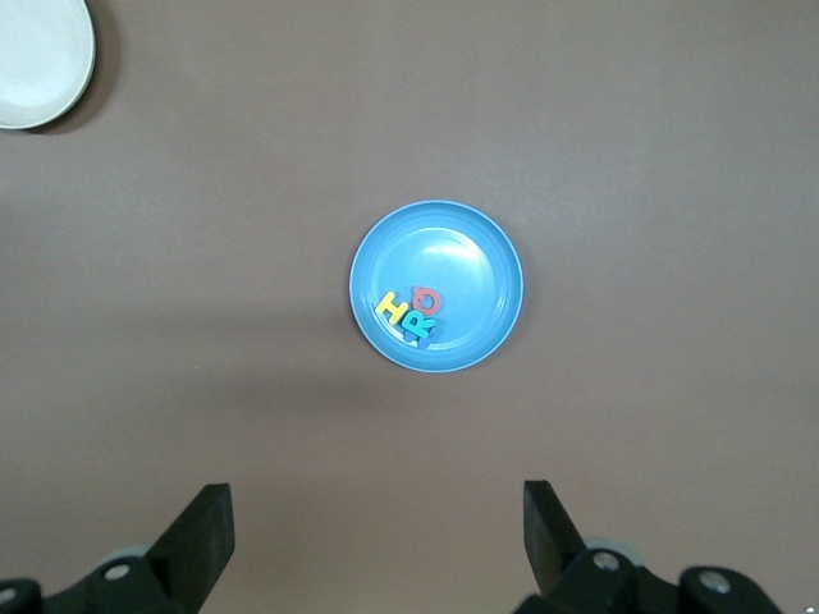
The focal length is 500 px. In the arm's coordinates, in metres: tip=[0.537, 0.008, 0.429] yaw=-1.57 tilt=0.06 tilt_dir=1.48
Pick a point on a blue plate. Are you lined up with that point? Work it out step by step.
Blue plate: at (437, 275)
Going straight down, the gripper lands at: (422, 320)
Offset right in the image ≈ 0.017 m
Offset up in the image ≈ 0.052 m
Image right, in the arm's axes = (cos(yaw), sin(yaw)) = (cos(-1.57), sin(-1.57)) = (0.001, -1.000)
Image up, in the arm's axes = (-sin(yaw), cos(yaw)) = (1.000, 0.001)
Move = offset right * image right + offset up * image up = 0.017 * (0.001, -1.000) + 0.052 * (1.000, 0.001) = (0.052, -0.017) m
New position = tip + move = (0.537, 0.008) + (0.052, -0.017) = (0.589, -0.009) m
Distance to move = sqrt(0.052^2 + (-0.017)^2) = 0.055 m
Lined up (within 0.02 m)? 0.055 >= 0.02, so no
